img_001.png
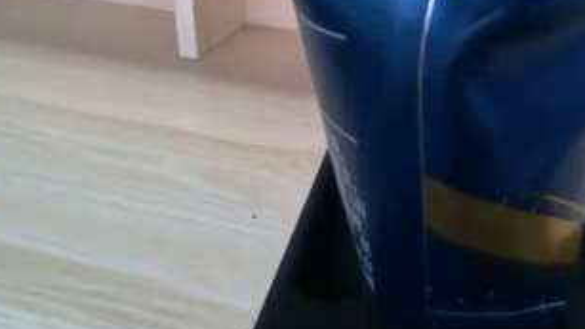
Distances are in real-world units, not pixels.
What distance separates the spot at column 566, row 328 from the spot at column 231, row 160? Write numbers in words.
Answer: thirty-six centimetres
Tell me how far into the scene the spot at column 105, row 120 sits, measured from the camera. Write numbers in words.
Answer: forty-eight centimetres
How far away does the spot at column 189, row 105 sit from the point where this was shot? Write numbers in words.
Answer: forty-nine centimetres
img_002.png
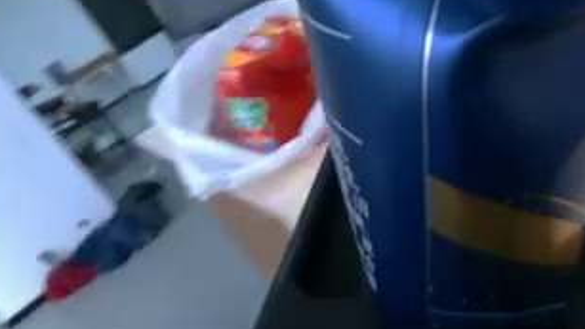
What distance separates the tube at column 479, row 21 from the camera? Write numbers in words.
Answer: five centimetres
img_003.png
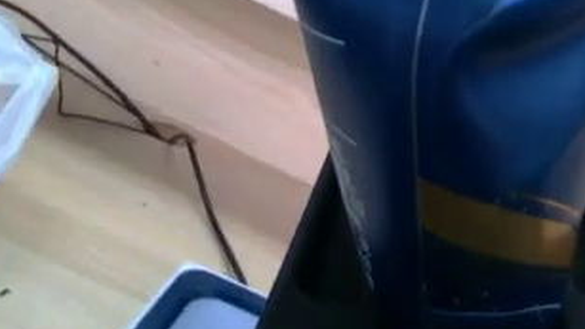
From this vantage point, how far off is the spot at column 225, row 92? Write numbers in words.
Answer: sixty centimetres
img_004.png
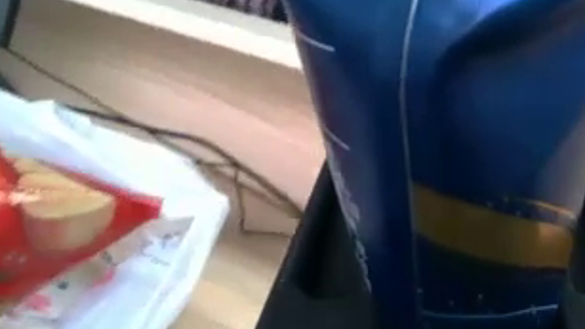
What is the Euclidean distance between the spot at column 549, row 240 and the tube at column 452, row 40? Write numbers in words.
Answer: three centimetres
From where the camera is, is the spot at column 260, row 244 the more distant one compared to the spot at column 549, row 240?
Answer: yep
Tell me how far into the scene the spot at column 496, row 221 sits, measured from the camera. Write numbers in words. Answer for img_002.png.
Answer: six centimetres
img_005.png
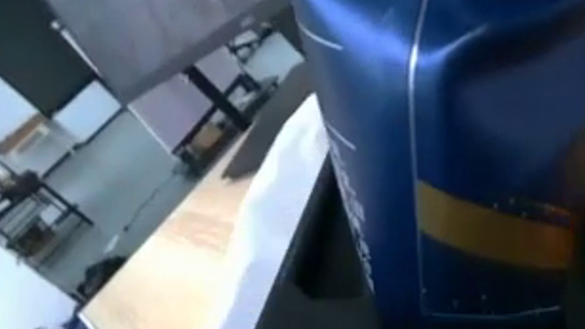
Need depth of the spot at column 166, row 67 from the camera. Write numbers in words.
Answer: sixty-four centimetres
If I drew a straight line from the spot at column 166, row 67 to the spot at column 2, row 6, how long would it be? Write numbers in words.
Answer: two hundred seventy-three centimetres
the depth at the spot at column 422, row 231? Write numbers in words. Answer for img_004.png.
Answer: six centimetres
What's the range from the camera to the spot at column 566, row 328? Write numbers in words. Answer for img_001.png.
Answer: seven centimetres
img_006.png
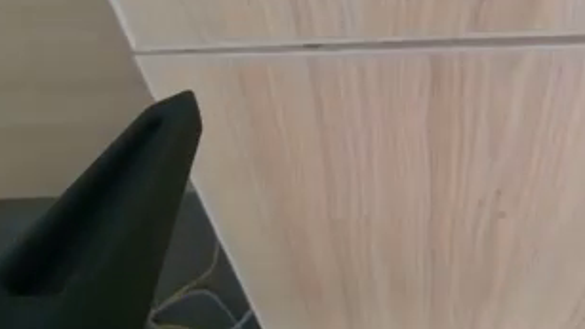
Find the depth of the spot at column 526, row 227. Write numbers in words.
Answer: fifty-two centimetres
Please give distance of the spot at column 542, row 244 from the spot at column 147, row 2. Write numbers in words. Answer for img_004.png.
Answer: fifty-seven centimetres
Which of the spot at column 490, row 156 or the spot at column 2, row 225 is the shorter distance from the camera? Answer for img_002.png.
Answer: the spot at column 490, row 156
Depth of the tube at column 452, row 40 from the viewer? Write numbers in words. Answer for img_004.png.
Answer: five centimetres
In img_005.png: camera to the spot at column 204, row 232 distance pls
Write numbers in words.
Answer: fifty-eight centimetres
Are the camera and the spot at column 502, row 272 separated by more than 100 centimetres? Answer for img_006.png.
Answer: nope
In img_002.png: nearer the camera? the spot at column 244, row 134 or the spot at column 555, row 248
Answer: the spot at column 555, row 248
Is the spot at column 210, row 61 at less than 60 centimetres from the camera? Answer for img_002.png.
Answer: nope
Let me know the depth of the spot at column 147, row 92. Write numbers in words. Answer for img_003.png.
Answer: sixty-two centimetres
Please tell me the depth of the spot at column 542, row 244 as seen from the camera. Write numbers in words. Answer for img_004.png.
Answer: six centimetres
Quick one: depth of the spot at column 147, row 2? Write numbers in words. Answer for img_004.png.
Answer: fifty-nine centimetres
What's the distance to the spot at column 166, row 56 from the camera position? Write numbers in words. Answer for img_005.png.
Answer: sixty-three centimetres
